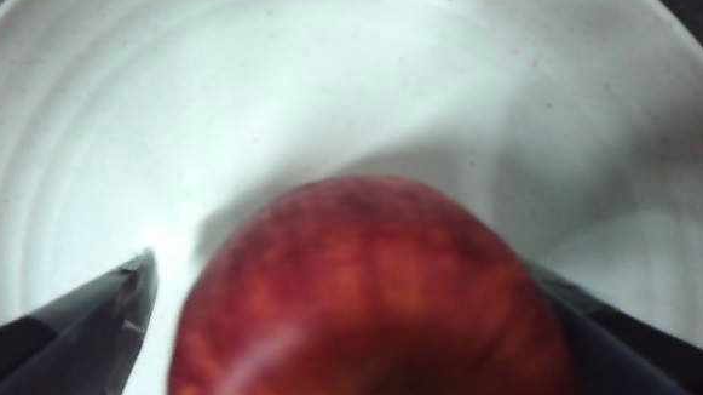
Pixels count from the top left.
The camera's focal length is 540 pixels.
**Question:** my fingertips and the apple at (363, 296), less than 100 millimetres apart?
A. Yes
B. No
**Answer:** A. Yes

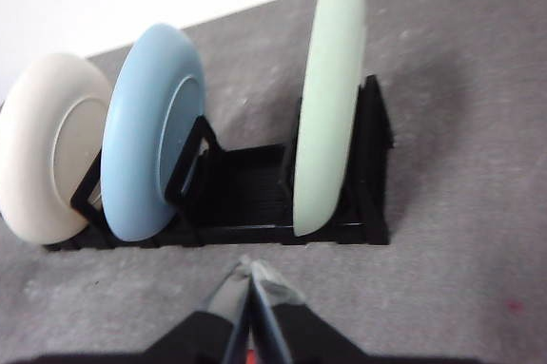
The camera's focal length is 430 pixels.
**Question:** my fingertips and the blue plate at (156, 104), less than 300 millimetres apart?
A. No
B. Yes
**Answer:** B. Yes

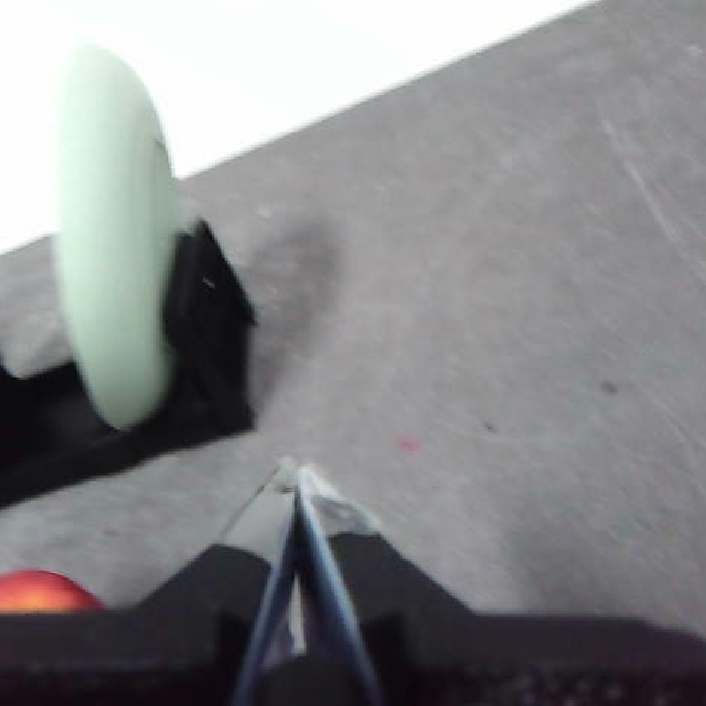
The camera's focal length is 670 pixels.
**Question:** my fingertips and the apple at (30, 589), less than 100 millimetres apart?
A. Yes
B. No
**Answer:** B. No

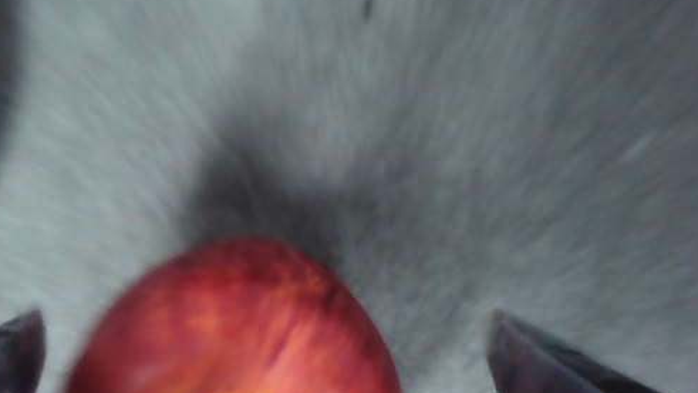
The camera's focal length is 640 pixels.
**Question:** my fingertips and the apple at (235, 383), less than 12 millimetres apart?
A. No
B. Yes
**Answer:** A. No

